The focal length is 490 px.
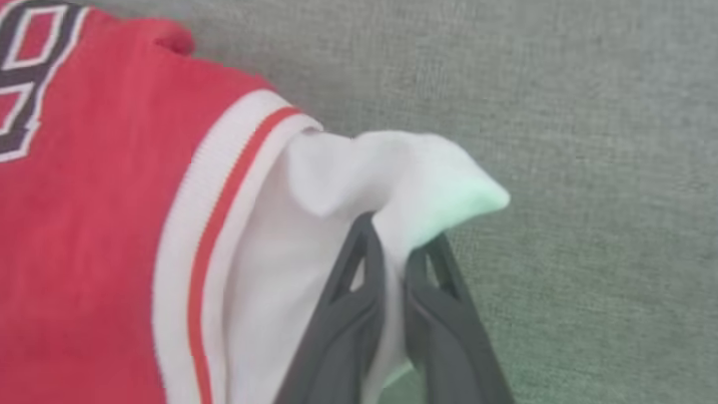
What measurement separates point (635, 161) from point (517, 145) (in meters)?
0.039

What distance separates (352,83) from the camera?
17.5cm

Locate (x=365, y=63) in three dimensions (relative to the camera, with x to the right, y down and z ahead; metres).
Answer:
(0.002, -0.050, 0.175)

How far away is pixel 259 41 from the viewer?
0.594 ft

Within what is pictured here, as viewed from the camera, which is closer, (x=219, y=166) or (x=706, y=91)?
(x=219, y=166)

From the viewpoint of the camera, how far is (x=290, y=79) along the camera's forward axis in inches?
6.98

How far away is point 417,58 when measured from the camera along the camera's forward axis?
17.3cm

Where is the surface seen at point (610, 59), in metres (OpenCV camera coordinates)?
(0.089, -0.050, 0.166)

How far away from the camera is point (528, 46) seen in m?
0.170

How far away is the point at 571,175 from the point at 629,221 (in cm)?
2.3

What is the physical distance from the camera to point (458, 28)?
0.173 m

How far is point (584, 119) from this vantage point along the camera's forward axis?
0.164 meters

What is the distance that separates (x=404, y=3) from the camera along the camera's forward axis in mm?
177

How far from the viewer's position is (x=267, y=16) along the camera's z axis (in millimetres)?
182

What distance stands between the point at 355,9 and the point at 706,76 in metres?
0.127

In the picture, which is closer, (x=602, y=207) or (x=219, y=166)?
(x=219, y=166)

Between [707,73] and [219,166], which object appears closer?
[219,166]

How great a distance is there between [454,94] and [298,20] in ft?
0.212

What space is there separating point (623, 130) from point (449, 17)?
0.072m

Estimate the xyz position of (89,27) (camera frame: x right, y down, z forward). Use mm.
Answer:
(-87, -56, 158)
